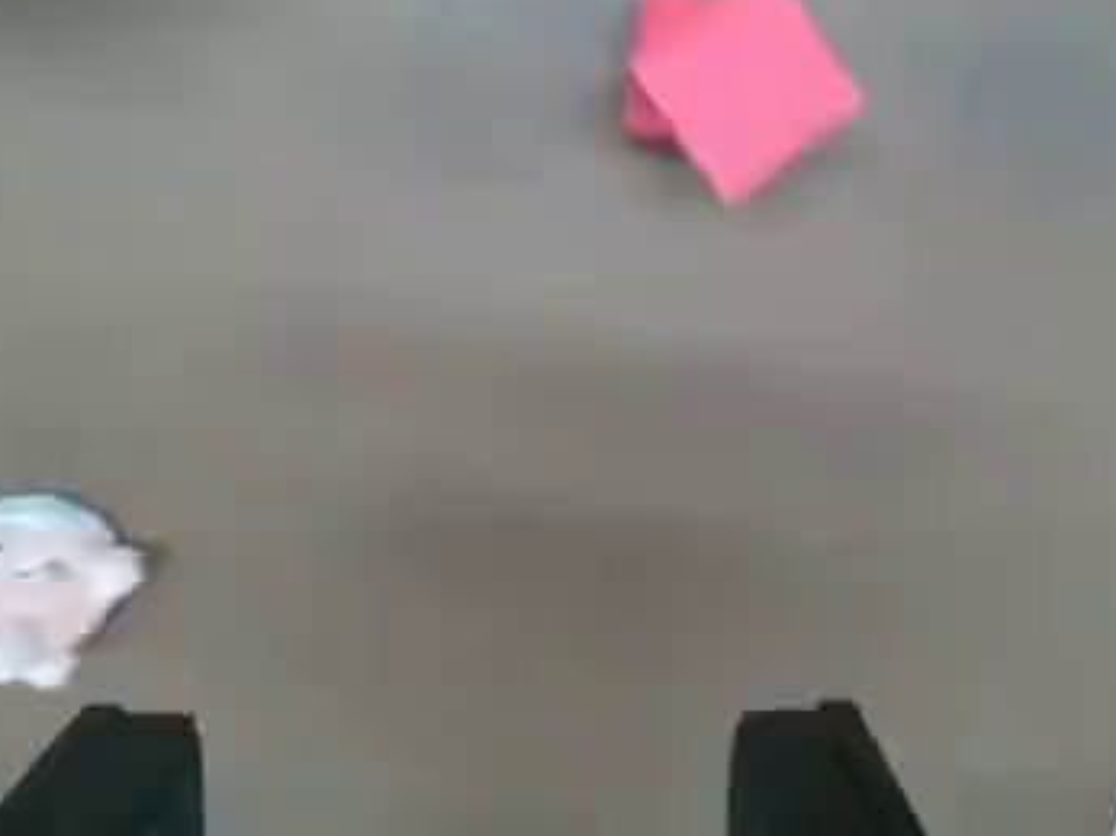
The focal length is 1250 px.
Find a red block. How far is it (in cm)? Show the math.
Position in the image: (747, 85)
Edges: (694, 11), (799, 154)
Apparent span = √((799 − 694)² + (154 − 11)²) = 177 px
Actual span ≈ 6.2 cm
Distance = focal length × actual span ÷ apparent span = 1250 × 6.2 ÷ 177 = 43.8 cm
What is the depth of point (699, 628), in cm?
60.2
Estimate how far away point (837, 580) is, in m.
0.596
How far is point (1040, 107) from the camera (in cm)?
55.6
